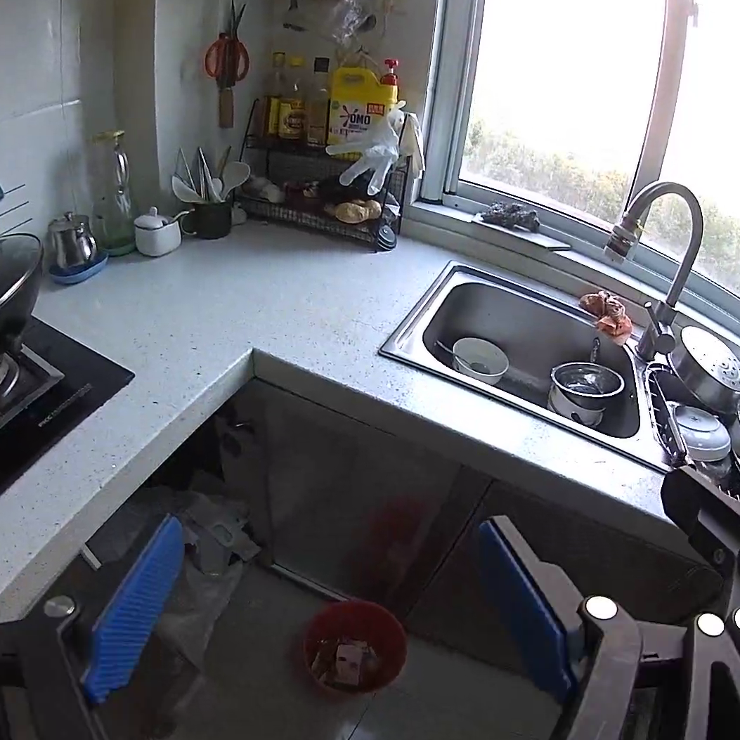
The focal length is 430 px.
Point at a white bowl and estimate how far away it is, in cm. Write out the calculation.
Pixel: (480, 360)
Edge pixels: (451, 346), (507, 371)
Size in the image = √((507 − 451)² + (371 − 346)²) = 61 px
Real size ≈ 12.9 cm
Depth = focal length × real size ÷ size in the image = 430 × 12.9 ÷ 61 = 90.9 cm
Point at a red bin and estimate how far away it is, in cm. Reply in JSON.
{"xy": [355, 648], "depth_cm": 91.4}
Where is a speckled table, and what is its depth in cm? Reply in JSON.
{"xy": [208, 321], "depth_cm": 62.4}
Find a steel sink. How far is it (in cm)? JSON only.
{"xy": [517, 349], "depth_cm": 86.7}
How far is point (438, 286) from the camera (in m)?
0.762
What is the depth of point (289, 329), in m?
0.623
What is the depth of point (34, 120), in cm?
53.5
